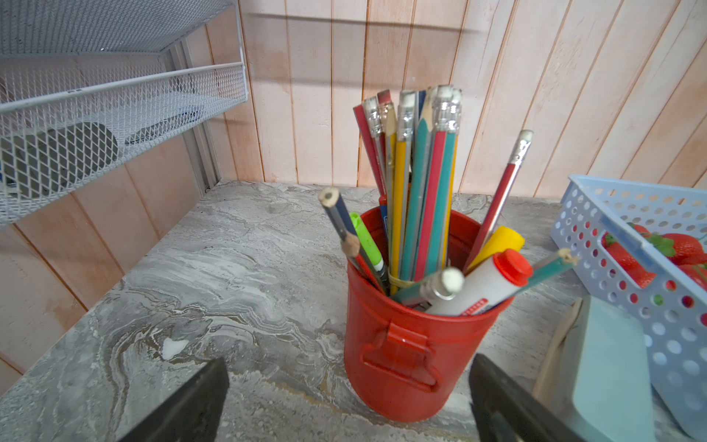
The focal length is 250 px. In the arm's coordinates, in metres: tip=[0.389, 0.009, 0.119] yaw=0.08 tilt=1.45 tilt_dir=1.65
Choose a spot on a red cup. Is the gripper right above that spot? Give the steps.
Red cup: at (401, 345)
Where the gripper would land: below the picture
Gap right in the picture ~ 0.027 m
Gap up in the picture ~ 0.019 m
Picture right, in the arm's axes = (cos(yaw), sin(yaw)) = (cos(0.08), sin(0.08)) = (0.997, 0.080)
Picture up, in the arm's axes = (-sin(yaw), cos(yaw)) = (-0.080, 0.997)
Move = gap right * picture right + gap up * picture up = 0.027 * (0.997, 0.080) + 0.019 * (-0.080, 0.997) = (0.025, 0.021) m
Goal = tip + move = (0.389, 0.009) + (0.025, 0.021) = (0.414, 0.030) m
Length of the move = sqrt(0.025**2 + 0.021**2) = 0.033 m
Lined up (within 0.02 m)? 0.033 >= 0.02, so no
